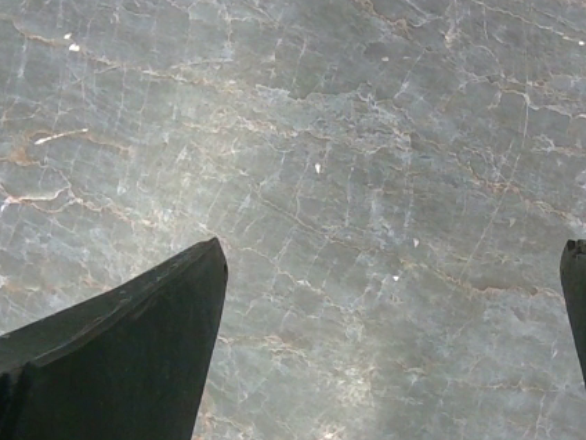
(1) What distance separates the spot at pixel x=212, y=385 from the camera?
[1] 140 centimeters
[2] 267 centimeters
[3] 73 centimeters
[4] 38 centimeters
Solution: 4
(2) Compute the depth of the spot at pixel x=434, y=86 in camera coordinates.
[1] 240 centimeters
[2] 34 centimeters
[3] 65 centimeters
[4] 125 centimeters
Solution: 2
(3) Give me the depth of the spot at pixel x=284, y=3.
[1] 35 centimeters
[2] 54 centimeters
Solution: 1
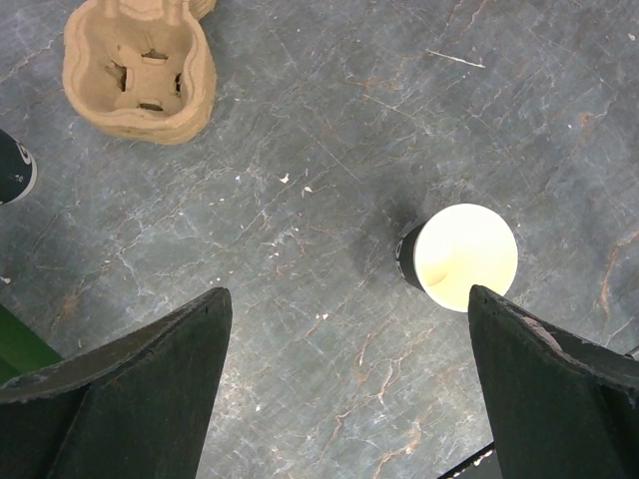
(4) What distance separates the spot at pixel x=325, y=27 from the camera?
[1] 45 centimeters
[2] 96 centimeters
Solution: 1
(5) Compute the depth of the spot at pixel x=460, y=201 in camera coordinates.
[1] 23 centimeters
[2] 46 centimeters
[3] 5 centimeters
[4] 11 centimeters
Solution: 2
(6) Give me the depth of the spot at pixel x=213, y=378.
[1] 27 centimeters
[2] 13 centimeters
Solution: 2
